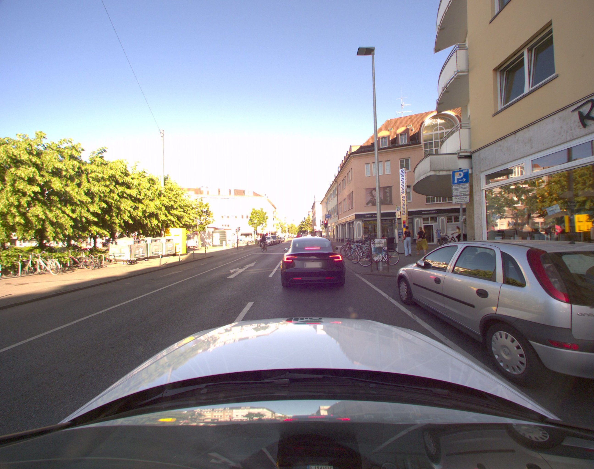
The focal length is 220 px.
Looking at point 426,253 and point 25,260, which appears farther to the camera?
point 25,260

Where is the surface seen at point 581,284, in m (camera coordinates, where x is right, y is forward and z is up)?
(2.55, 2.02, -0.47)

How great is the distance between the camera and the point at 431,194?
13772 millimetres

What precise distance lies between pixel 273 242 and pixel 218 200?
4999cm

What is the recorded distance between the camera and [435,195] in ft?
46.1

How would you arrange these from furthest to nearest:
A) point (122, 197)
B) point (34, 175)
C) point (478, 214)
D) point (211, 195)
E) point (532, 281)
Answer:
point (211, 195) → point (122, 197) → point (34, 175) → point (478, 214) → point (532, 281)

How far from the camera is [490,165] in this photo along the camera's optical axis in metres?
7.75

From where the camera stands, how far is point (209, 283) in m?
7.25

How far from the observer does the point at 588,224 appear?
5.36m

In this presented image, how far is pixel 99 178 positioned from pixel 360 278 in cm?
1588

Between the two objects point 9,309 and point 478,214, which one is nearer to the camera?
point 9,309

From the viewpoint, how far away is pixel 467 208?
35.4ft

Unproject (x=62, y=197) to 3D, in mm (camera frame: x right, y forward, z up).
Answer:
(-12609, 11730, 1844)

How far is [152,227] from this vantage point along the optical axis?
60.3ft

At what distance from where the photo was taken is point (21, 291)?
7.35m

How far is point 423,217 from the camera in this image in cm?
2487

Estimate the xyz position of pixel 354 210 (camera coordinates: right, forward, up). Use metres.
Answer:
(6.66, 27.61, 2.76)

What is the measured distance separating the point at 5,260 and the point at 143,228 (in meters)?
8.04

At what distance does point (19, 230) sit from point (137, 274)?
628 cm

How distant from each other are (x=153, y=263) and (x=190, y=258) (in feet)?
9.12

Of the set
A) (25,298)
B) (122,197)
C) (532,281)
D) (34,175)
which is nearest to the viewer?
(532,281)

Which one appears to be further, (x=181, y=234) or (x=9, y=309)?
(x=181, y=234)

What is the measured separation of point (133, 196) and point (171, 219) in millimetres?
3818
